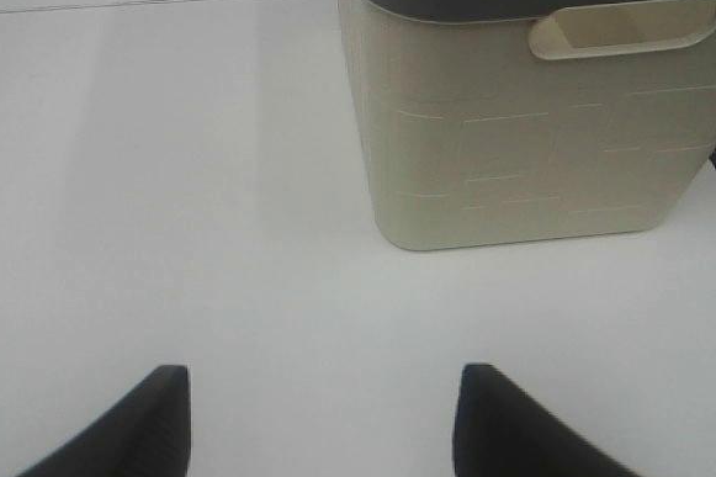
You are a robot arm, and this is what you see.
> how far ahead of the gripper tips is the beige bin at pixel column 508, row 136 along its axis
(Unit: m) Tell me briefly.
Something like 0.250 metres.
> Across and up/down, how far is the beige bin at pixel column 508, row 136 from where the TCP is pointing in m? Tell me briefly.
You'd go 0.112 metres right and 0.006 metres up.
